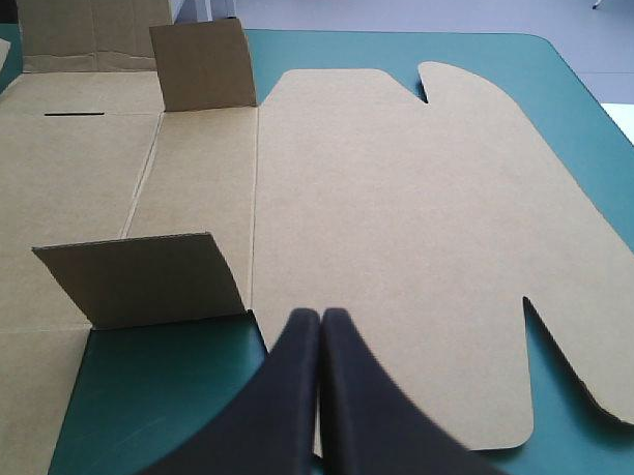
Depth estimate for pixel (431, 33), please.
1) 28.9 cm 2) 70.2 cm 3) 18.5 cm 4) 45.0 cm
2
Give me the direct distance from pixel (197, 448) to pixel (388, 463). Measure in cm.
2.4 cm
Depth reading at pixel (388, 463)?
1) 1.4 cm 2) 3.1 cm 3) 0.7 cm 4) 6.5 cm
4
Quick one: depth of pixel (58, 170)?
1) 94.0 cm 2) 43.9 cm
2
Checking: how far is pixel (567, 436) from my camera right now?
1) 174.4 cm 2) 95.4 cm 3) 52.2 cm 4) 28.5 cm
4
Straight-line distance, pixel (567, 436) to pixel (58, 170)?
1) 42.2 cm 2) 92.7 cm
1
How far off is pixel (197, 448) from whoever took this picture?
1) 1.0 cm 2) 6.8 cm 3) 1.9 cm 4) 3.6 cm
2
